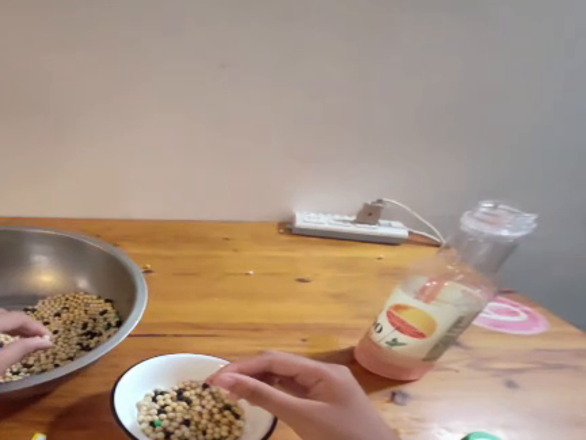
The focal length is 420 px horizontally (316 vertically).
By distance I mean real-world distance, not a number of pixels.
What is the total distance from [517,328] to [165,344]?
387 millimetres

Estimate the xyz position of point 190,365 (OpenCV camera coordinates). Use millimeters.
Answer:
(-72, 146, 306)

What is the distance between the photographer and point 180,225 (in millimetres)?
687

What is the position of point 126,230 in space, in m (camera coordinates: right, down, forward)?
(-0.246, 0.010, 0.635)

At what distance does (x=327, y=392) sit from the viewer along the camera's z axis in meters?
0.238

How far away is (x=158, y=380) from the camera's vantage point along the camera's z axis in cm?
29.1

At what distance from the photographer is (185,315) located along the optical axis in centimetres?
43.3

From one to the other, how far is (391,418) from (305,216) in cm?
47.1

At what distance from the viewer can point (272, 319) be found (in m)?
0.452

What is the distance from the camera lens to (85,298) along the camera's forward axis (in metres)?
0.365

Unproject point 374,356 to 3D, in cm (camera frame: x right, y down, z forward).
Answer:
(7.3, 15.7, 39.1)

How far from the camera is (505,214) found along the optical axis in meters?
0.366

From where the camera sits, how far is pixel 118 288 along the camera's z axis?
1.125 ft

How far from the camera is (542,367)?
1.526 ft
